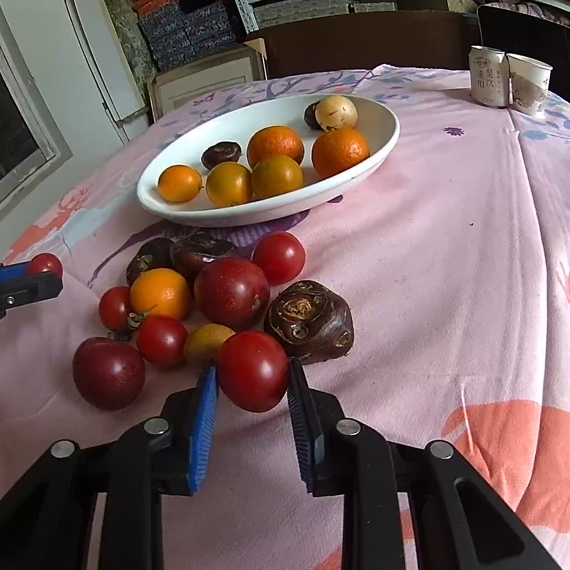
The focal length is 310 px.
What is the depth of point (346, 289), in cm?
17.0
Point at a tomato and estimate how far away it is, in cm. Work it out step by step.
Position in the image: (252, 363)
Opposite edges: (252, 330), (252, 411)
Apparent size = 411 - 330 = 81 px
Actual size ≈ 3.1 cm
Depth = focal length × actual size / apparent size = 310 × 3.1 / 81 = 11.9 cm
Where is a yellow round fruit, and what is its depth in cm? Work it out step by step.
Position in the image: (277, 174)
Opposite edges: (251, 181), (300, 168)
Apparent size = √((300 - 251)² + (181 - 168)²) = 51 px
Actual size ≈ 3.6 cm
Depth = focal length × actual size / apparent size = 310 × 3.6 / 51 = 21.9 cm
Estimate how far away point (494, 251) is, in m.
0.150
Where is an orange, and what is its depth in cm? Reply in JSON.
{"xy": [275, 140], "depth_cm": 22.4}
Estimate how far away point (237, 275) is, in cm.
15.4
